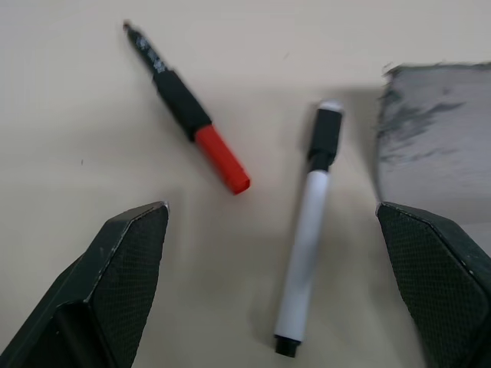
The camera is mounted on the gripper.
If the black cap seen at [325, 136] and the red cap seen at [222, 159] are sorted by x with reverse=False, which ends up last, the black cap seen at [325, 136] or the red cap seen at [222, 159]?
the black cap

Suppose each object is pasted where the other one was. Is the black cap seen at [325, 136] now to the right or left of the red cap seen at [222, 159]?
left

